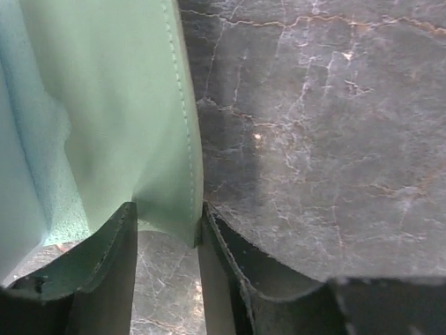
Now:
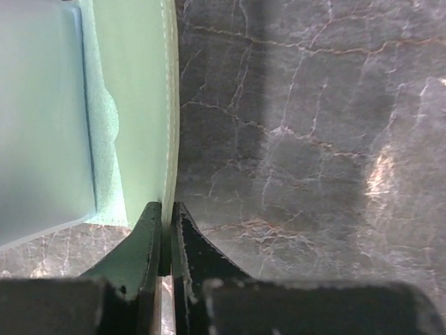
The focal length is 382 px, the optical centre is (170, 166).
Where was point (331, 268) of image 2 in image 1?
[253, 234]
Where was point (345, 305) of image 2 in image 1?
on the gripper
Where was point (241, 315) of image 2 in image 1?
on the gripper
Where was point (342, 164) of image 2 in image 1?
[262, 134]
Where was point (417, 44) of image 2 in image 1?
[324, 20]
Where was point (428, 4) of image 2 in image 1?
out of view
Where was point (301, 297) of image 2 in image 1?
on the gripper
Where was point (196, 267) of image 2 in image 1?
on the gripper
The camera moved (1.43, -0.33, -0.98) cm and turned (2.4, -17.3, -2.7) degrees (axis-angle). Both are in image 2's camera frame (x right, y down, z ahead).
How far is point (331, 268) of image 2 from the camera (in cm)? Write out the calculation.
Same point in image 1: (253, 234)
Lens distortion: small
Corrected for the turn = (253, 234) rotated by (-2.4, 17.3, 2.7) degrees = (384, 268)
Disparity in x = 384 - 331 = 53 px
Pixels from centre = 384 - 170 = 214 px
Depth = (focal length * move right - pixels from centre * move ahead) / disparity = (382 * 1.43 - 214 * (-0.98)) / 53 = (546.26 - (-209.72)) / 53 = 755.98 / 53 = 14.3 cm
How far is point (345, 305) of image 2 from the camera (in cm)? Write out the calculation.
Same point in image 1: it moves with the camera, so can't triangulate
Estimated depth ≈ 3.2 cm
